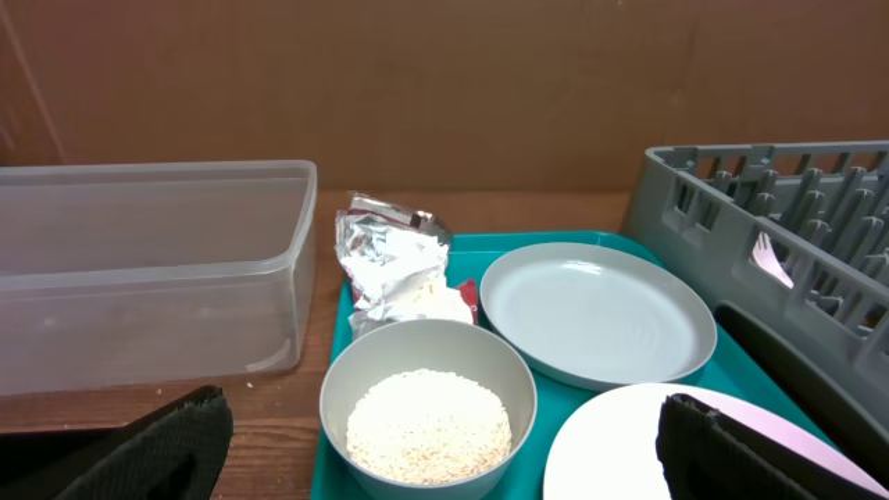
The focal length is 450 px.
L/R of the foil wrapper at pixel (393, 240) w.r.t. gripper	Left.
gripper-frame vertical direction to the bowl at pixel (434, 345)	Down.
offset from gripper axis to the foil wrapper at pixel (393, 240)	4.6 centimeters to the left, then 9.0 centimeters down.
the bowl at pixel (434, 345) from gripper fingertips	21.0 centimeters.
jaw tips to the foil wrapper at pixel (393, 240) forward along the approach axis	28.2 centimeters.
